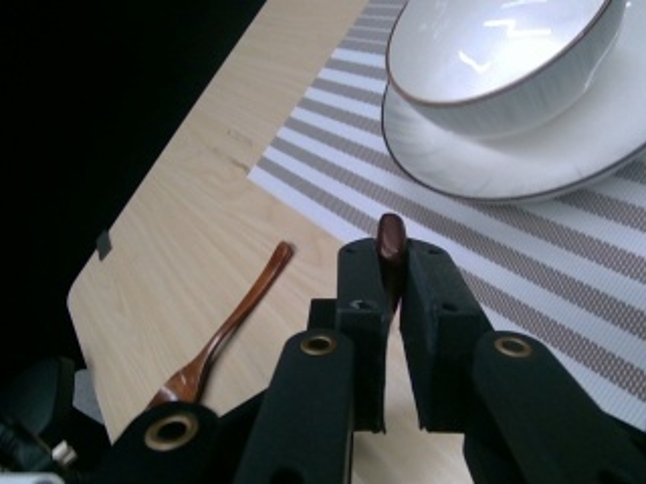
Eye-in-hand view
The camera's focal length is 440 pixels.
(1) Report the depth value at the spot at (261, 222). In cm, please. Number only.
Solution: 38.1
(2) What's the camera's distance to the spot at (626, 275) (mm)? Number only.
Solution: 194
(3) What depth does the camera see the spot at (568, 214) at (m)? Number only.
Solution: 0.221
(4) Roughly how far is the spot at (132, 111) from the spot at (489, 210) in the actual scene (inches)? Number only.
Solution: 20.5
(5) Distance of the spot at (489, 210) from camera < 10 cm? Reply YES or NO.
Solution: NO
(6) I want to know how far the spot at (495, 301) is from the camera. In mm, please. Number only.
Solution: 227
